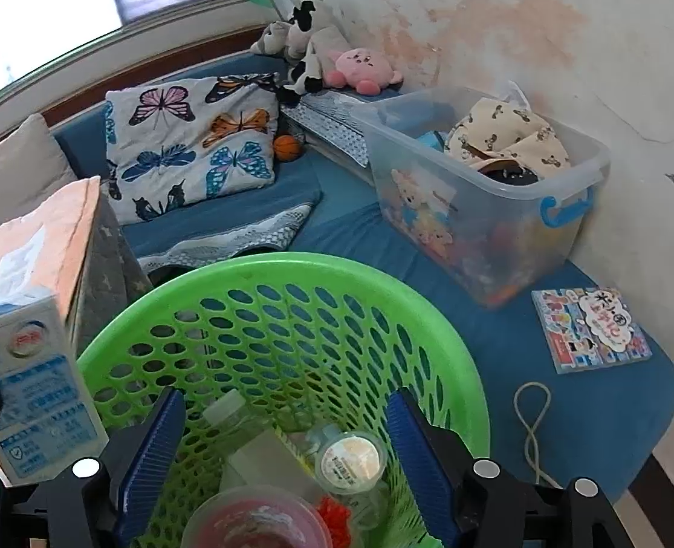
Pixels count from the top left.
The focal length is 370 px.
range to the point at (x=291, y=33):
41.4 inches
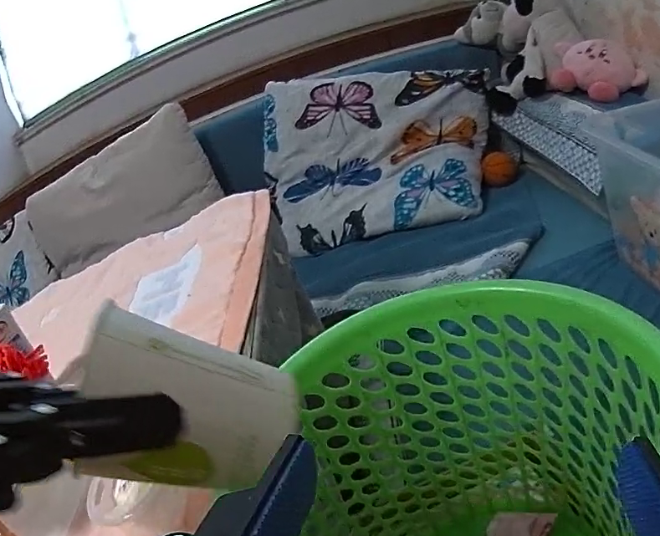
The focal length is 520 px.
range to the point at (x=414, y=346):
14.3 inches
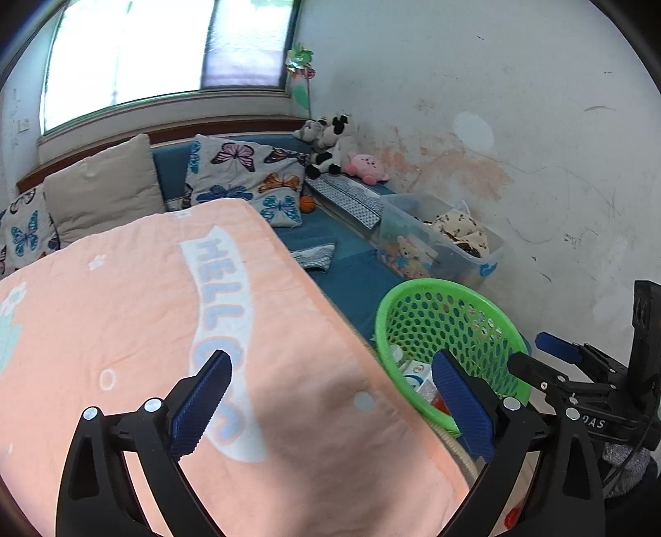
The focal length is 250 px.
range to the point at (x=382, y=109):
41.1 inches
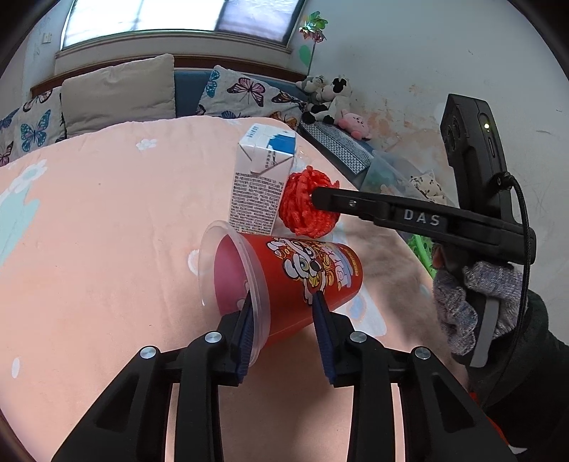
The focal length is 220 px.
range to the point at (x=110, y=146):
10.5 inches
